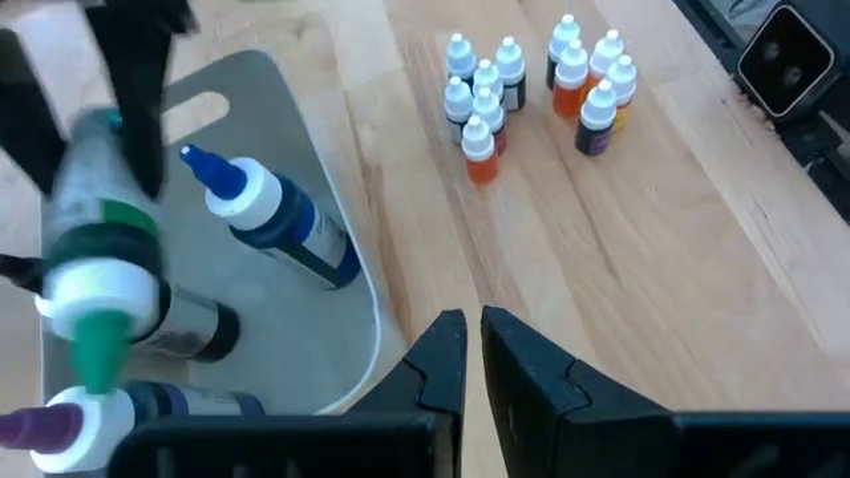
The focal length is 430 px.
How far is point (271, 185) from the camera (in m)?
0.176
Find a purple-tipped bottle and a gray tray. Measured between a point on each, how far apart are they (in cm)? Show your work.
Purple-tipped bottle: at (40, 429), depth ~ 13.5 cm
Gray tray: at (311, 357), depth ~ 23.7 cm
Difference across the image ~ 5.8 cm
Depth difference = 23.7 - 13.5 = 10.2 cm
Straight-line distance = sqrt(difference across the image**2 + depth difference**2) = sqrt(5.8**2 + 10.2**2) = 11.7 cm
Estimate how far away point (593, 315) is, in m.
0.218
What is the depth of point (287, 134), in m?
0.273
